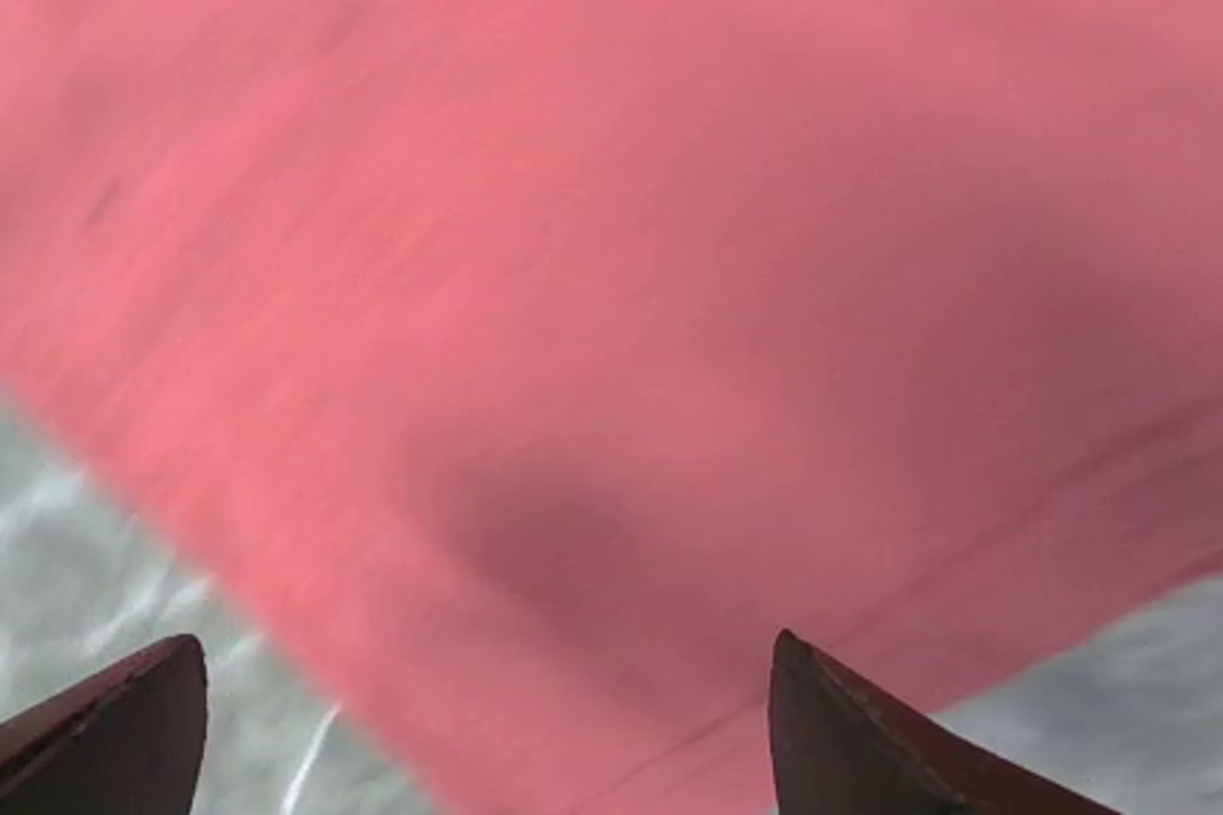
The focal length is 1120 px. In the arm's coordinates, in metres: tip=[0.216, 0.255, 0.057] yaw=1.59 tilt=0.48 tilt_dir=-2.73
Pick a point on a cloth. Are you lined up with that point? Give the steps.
Cloth: at (595, 270)
Going straight down, the gripper lands at: (546, 523)
Offset right in the image ≈ 0.007 m
Offset up in the image ≈ 0.044 m
Image right, in the arm's axes = (cos(yaw), sin(yaw)) = (cos(1.59), sin(1.59)) = (-0.019, 1.000)
Image up, in the arm's axes = (-sin(yaw), cos(yaw)) = (-1.000, -0.019)
Move = offset right × image right + offset up × image up = 0.007 × (-0.019, 1.000) + 0.044 × (-1.000, -0.019) = (-0.044, 0.006) m
Target = tip + move = (0.216, 0.255) + (-0.044, 0.006) = (0.172, 0.261) m
Length of the move = √((-0.044)² + 0.006²) = 0.044 m
Lined up (within 0.02 m)? 0.044 ≥ 0.02, so no
